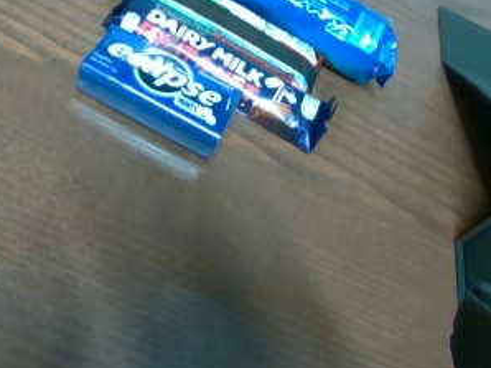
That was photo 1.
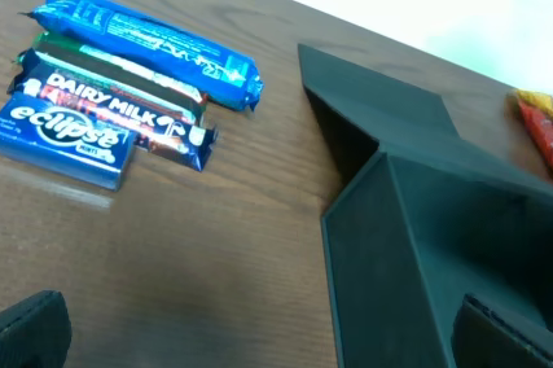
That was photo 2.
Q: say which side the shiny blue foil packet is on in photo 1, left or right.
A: right
